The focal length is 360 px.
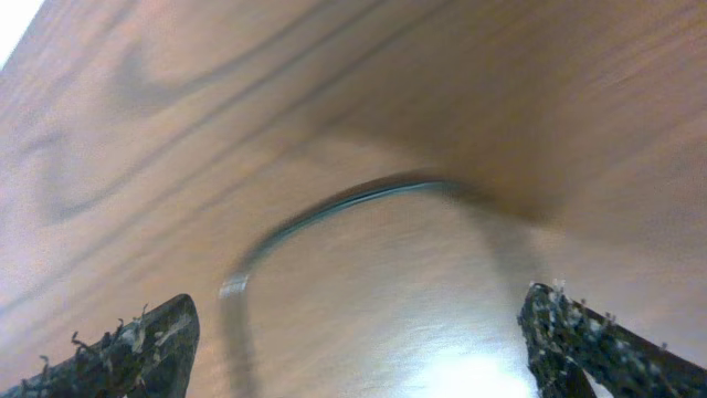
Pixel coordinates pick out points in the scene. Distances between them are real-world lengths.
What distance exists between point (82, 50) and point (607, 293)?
10.09 inches

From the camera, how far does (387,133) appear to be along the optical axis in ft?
0.44

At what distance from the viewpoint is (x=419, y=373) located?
0.463 ft

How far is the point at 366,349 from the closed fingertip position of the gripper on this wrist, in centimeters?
6.1

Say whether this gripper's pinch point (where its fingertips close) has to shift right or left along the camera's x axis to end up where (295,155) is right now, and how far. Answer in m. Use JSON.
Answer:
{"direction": "left", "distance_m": 0.023}

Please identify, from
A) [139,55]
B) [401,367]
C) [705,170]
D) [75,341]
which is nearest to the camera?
[705,170]

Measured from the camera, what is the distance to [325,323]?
6.04 inches

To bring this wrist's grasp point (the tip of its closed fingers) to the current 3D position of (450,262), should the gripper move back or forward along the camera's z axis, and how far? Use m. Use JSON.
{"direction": "forward", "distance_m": 0.038}

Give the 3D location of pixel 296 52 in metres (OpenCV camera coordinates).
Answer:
(-0.022, -0.058, 0.144)

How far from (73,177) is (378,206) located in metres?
0.17

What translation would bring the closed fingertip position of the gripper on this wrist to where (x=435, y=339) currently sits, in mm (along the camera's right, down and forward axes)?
(33, 20, 43)

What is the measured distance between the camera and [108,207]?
0.620 feet

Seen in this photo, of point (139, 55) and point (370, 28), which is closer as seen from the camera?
point (370, 28)

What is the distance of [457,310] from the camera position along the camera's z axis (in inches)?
5.25

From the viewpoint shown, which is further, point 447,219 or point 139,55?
point 139,55

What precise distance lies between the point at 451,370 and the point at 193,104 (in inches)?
6.20

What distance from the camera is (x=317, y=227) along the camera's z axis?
14.9cm

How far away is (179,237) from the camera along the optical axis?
17.5 cm

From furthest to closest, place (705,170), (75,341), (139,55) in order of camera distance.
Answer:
(75,341) > (139,55) > (705,170)

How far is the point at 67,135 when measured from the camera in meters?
0.19

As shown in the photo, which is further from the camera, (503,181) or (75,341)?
(75,341)

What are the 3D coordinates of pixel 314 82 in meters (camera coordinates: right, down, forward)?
(-0.014, -0.046, 0.143)

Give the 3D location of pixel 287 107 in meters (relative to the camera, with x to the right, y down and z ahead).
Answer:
(-0.026, -0.037, 0.148)

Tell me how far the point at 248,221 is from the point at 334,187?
45mm

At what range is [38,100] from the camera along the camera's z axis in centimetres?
19.8

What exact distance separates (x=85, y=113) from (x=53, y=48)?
4.0 centimetres

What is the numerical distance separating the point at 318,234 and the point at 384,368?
0.06 metres
